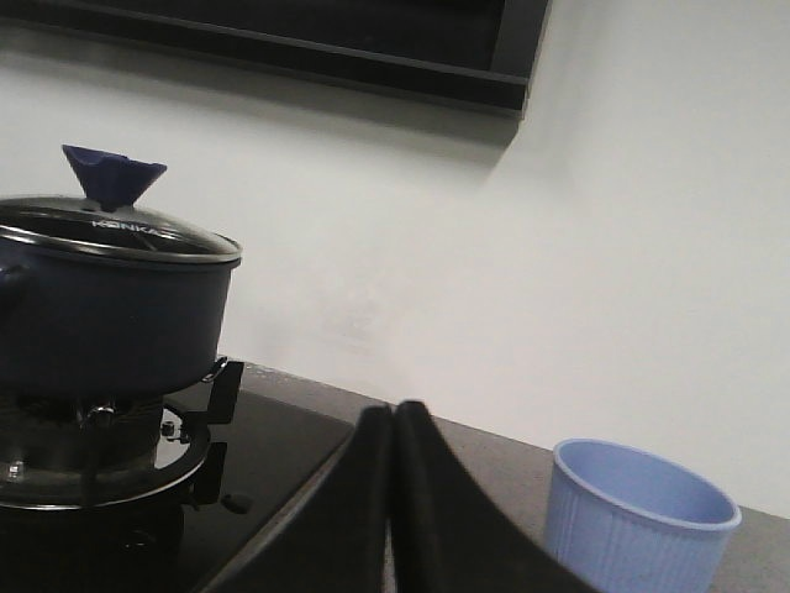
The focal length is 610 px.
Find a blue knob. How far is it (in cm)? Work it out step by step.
Pixel: (112, 176)
Edge pixels: (102, 211), (115, 153)
Span in the image = √((115 - 102)² + (211 - 153)²) = 59 px
Physical span ≈ 3.8 cm
Depth = focal length · physical span / span in the image = 610 · 3.8 / 59 = 39.3 cm
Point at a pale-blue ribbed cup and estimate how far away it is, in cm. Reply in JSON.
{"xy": [636, 518], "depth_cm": 24.7}
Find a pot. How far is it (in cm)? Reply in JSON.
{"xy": [105, 310], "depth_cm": 32.5}
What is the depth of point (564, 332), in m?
0.589
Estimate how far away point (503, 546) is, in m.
0.068
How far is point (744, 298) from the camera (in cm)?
55.7
